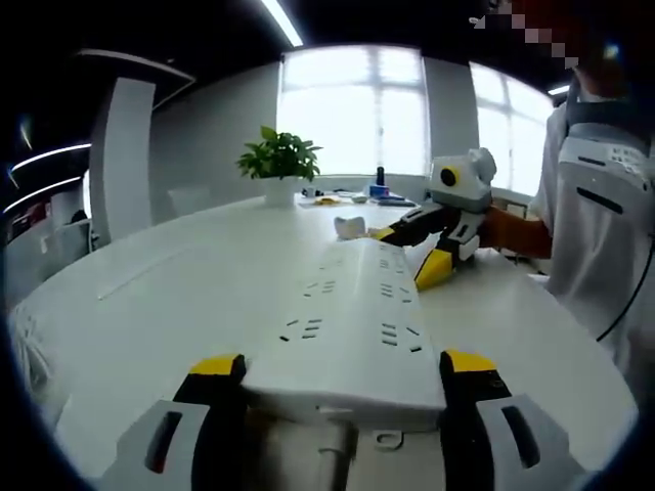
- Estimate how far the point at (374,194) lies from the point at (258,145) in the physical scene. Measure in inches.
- approximately 28.6in
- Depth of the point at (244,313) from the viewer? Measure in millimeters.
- approximately 159mm
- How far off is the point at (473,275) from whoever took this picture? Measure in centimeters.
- approximately 22.1cm
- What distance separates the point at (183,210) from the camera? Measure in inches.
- approximately 44.3in
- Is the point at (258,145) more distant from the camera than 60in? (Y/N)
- N
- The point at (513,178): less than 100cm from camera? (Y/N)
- N
